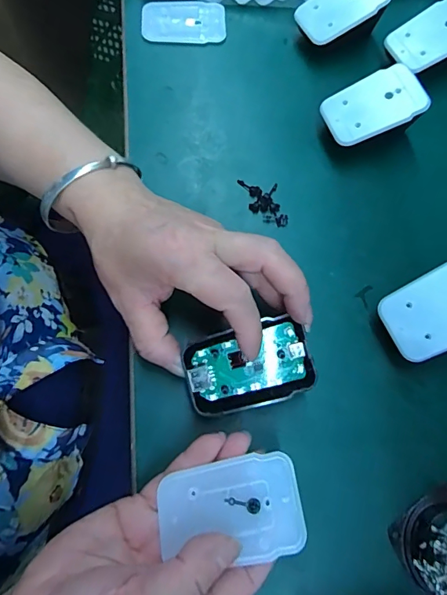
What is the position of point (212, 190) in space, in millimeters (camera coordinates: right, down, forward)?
(-8, -81, 313)

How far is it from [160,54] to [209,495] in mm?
324

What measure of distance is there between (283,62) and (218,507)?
33.4 cm

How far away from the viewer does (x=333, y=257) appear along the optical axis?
30.1 centimetres

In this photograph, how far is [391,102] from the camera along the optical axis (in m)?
0.291

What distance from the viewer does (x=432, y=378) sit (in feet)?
0.916

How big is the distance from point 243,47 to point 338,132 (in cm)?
12.8

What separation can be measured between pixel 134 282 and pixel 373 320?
6.29 inches

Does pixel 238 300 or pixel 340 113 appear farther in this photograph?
pixel 340 113

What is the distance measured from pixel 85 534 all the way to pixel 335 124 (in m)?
0.293

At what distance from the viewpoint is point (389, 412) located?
274 mm

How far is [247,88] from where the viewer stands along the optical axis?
1.110ft

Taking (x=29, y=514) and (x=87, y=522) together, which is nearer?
(x=87, y=522)

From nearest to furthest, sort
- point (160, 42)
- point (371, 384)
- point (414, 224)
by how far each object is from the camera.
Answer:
point (371, 384)
point (414, 224)
point (160, 42)

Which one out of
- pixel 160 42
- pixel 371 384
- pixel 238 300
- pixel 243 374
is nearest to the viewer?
pixel 238 300

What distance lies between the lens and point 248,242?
0.225 meters

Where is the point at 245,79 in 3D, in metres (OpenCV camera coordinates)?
(0.018, -0.183, 0.341)

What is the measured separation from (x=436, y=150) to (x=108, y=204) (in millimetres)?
260

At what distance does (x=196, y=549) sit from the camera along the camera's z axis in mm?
209

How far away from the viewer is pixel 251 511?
0.750 ft

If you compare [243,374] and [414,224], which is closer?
[243,374]

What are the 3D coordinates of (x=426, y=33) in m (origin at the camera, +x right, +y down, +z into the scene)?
(0.161, -0.210, 0.314)

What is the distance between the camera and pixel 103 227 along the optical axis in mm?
241
